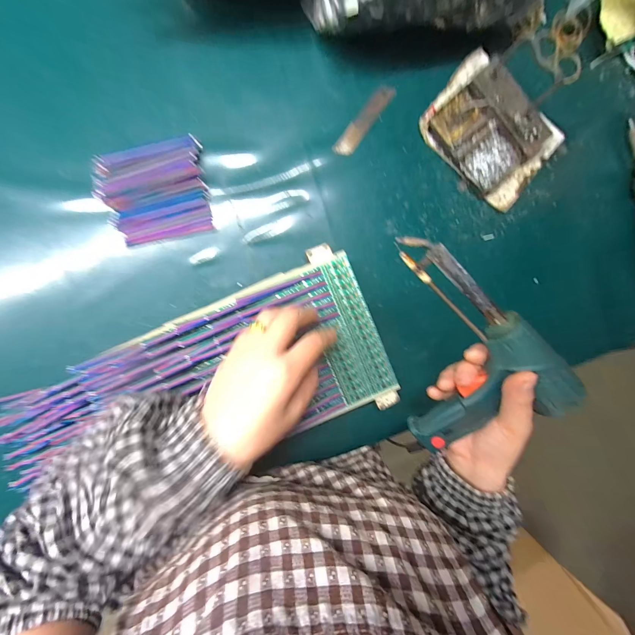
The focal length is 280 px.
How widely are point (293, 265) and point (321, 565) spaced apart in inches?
10.44

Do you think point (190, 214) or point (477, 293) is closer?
point (477, 293)

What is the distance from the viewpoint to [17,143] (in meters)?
0.297

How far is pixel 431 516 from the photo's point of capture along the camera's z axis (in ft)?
0.798

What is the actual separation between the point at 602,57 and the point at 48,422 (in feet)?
2.476

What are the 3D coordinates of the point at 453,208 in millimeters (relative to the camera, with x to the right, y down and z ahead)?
(167, -134, 347)

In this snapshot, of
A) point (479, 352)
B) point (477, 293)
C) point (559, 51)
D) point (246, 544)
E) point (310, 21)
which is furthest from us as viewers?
point (559, 51)

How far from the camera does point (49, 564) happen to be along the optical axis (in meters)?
0.207

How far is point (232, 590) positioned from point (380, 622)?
0.086 metres

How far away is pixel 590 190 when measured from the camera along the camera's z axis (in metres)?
0.360

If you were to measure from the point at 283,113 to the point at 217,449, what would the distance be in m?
0.344

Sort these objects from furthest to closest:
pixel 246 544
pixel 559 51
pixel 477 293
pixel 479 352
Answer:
pixel 559 51, pixel 479 352, pixel 477 293, pixel 246 544

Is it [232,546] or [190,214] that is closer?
[232,546]

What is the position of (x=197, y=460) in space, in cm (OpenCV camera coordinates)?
(-8.3, 10.0, 19.8)

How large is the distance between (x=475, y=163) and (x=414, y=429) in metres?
0.311

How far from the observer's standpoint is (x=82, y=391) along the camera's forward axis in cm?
28.8

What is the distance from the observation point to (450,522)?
28.7 centimetres

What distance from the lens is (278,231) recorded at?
32.8 centimetres

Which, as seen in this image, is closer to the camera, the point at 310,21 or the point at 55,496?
the point at 55,496

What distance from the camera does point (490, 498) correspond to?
26.1 centimetres

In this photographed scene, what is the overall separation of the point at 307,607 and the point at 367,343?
21.6 cm

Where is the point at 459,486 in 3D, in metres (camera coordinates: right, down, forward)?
(0.139, 0.165, 0.277)

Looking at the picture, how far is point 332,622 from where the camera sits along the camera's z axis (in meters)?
0.158
